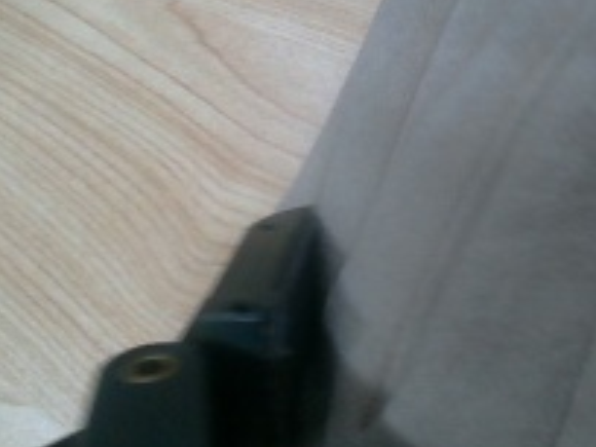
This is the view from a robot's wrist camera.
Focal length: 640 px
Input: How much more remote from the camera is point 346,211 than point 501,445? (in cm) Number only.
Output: 2.8
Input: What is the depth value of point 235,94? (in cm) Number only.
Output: 15.0
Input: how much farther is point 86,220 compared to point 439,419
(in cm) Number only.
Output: 7.2
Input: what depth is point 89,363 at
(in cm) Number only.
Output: 13.5
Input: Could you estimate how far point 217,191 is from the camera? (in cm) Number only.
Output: 14.1
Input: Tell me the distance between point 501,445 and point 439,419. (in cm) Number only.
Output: 0.8
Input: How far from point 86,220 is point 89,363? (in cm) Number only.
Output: 3.3
